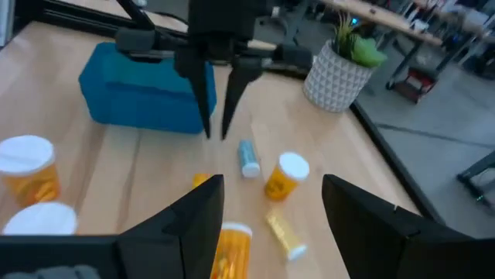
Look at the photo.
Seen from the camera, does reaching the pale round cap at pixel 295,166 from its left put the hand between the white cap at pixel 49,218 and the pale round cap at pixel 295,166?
yes

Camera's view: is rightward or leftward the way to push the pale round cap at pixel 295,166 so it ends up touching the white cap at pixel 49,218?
leftward

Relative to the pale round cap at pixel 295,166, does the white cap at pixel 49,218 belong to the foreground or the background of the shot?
the foreground

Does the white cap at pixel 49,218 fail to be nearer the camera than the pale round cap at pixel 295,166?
no

